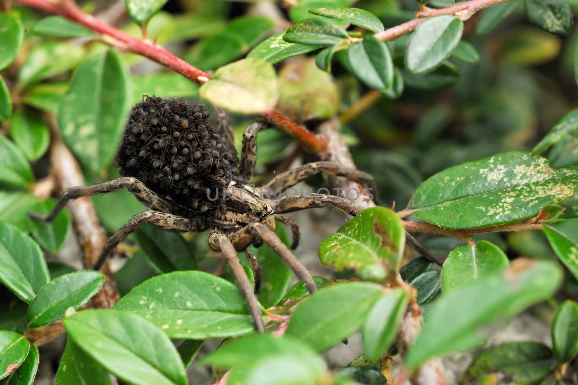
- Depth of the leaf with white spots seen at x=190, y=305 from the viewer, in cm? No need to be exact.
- 7 cm from the camera.
